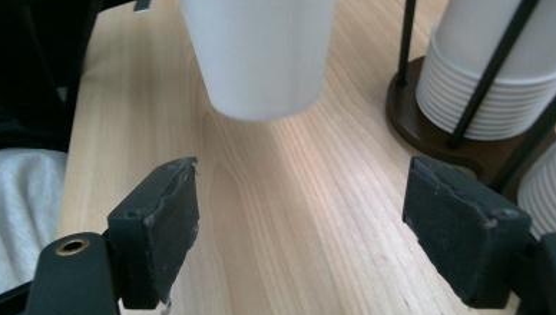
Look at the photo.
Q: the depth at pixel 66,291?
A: About 5.1 centimetres.
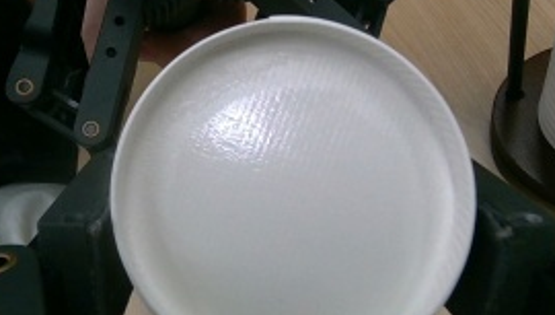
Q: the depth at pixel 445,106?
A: About 7.6 centimetres.
